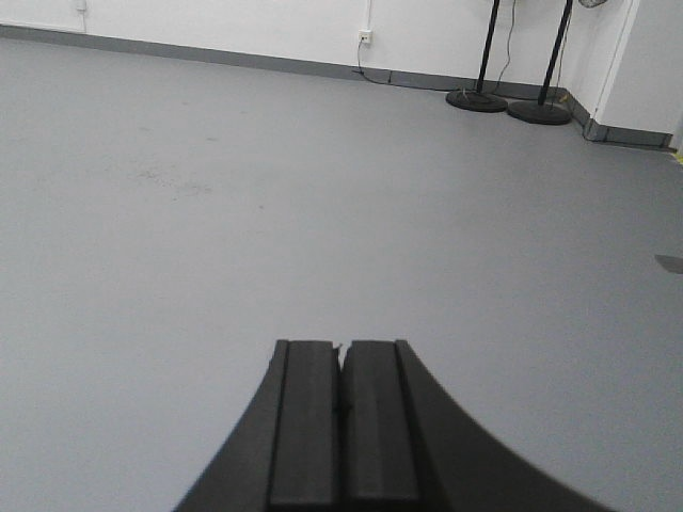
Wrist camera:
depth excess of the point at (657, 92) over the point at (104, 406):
1.67 m
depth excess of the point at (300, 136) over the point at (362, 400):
2.62 m
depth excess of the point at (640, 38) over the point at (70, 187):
0.67 m
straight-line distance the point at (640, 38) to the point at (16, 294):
3.01 m
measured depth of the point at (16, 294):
1.49 m
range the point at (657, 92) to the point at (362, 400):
3.32 m
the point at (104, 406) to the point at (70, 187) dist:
1.18 m
